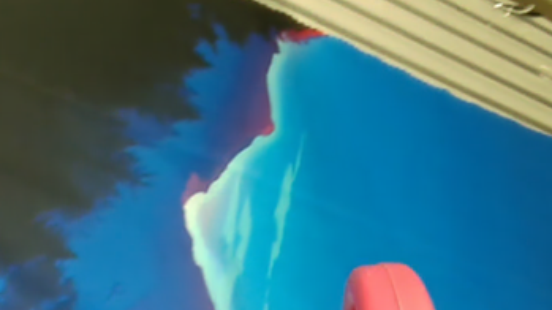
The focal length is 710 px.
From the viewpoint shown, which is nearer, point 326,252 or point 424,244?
point 326,252

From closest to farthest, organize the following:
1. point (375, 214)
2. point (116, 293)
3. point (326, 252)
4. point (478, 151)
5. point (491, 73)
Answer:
point (116, 293) → point (326, 252) → point (375, 214) → point (478, 151) → point (491, 73)

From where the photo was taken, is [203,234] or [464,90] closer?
[203,234]

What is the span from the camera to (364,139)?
75.1cm

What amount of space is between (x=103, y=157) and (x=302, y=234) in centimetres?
19.0

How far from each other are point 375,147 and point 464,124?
0.142m

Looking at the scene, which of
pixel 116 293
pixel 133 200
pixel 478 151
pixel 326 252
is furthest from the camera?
pixel 478 151

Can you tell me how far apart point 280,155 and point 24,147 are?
0.233m

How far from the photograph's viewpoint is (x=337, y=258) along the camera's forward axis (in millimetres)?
655

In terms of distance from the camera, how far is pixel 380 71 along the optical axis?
81.8 cm

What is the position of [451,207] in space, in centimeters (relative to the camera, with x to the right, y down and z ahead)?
(18.6, 5.6, 75.1)

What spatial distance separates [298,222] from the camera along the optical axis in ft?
2.160

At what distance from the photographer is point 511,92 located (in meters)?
0.901

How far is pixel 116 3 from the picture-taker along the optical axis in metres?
0.708

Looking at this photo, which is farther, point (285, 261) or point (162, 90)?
point (162, 90)

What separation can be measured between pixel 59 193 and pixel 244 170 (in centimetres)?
17.0

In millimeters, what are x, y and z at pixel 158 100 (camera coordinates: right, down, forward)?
(-108, -50, 667)

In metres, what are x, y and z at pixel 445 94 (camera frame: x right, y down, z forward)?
(0.199, -0.071, 0.846)

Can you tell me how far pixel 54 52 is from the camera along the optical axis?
0.649 m

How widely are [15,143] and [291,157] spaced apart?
0.252 m

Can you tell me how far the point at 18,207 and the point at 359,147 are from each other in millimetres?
344

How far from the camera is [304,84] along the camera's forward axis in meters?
0.756

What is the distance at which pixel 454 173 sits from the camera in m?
0.782
